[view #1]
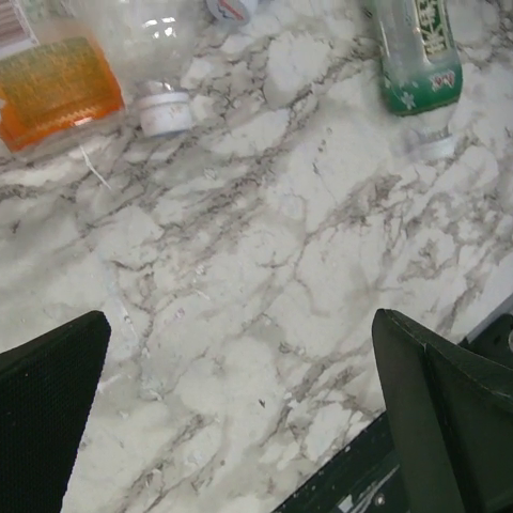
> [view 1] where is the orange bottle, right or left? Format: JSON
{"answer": "left"}
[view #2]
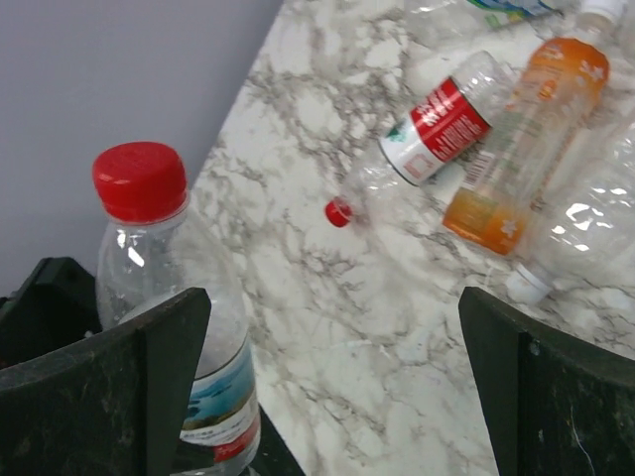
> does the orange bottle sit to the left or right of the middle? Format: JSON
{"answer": "right"}
